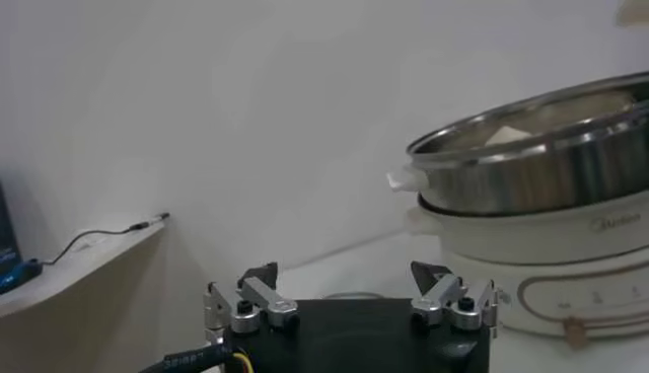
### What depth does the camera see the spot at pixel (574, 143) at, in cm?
Depth: 27.1 centimetres.

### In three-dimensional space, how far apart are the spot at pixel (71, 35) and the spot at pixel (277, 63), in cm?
They're about 42.6 centimetres apart.

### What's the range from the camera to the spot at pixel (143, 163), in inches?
Looks like 28.9 inches.

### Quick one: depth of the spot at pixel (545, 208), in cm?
29.2 centimetres or so.

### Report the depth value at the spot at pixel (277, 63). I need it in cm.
I'd estimate 70.5 centimetres.

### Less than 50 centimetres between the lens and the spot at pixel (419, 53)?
no

